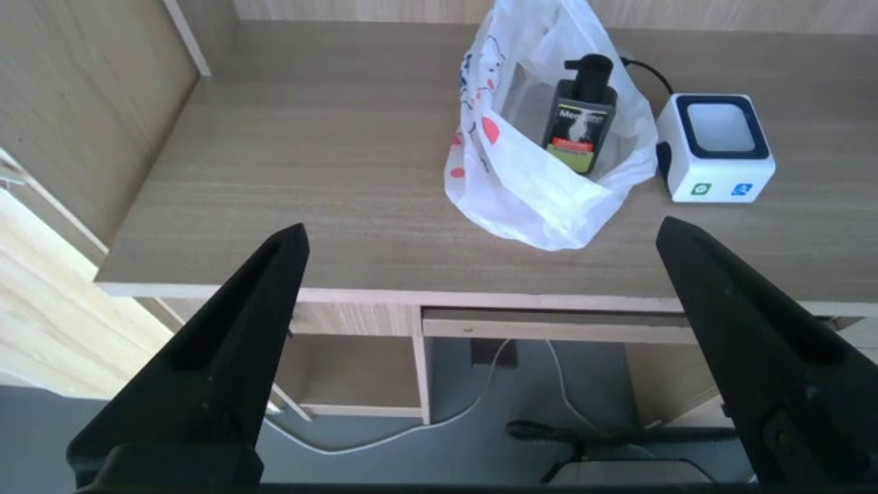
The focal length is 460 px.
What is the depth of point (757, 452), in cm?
8.9
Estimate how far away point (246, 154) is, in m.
0.526
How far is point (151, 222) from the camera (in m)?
0.469
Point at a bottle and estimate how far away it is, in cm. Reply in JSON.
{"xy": [580, 117], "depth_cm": 45.4}
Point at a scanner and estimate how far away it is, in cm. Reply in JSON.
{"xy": [714, 137], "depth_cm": 47.6}
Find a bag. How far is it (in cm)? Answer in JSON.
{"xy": [528, 192], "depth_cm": 41.7}
